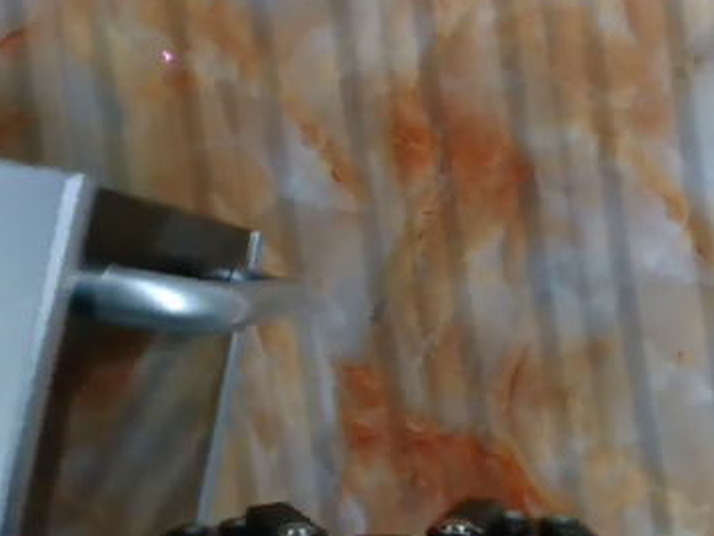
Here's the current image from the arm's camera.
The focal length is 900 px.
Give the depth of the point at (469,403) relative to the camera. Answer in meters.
The point at (469,403) sits about 0.444 m away.
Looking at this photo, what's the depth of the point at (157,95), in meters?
Roughly 0.453 m from the viewpoint.
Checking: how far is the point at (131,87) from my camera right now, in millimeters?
453 mm from the camera.
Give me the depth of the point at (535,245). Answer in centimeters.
Around 44.2 cm.
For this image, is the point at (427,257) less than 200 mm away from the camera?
no
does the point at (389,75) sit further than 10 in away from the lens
yes
